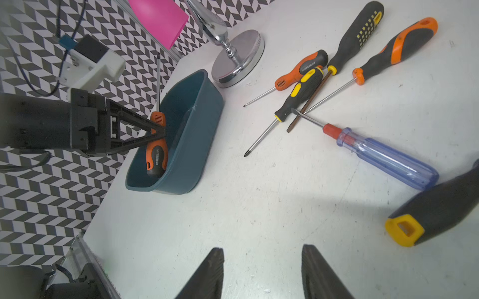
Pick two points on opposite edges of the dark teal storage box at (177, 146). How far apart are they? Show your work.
Actual span ~ 20.2 cm
Edges: (156, 189), (210, 80)
Span in pixels = sqrt((210 - 156)**2 + (189 - 80)**2) = 122 px
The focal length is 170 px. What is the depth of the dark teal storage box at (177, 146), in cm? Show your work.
Depth = focal length * actual span / span in pixels = 170 * 20.2 / 122 = 28.1 cm
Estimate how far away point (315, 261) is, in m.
0.071
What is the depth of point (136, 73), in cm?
60.3
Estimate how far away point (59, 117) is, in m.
0.188
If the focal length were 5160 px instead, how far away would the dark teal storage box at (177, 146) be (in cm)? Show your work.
Depth = focal length * actual span / span in pixels = 5160 * 20.2 / 122 = 854.4 cm
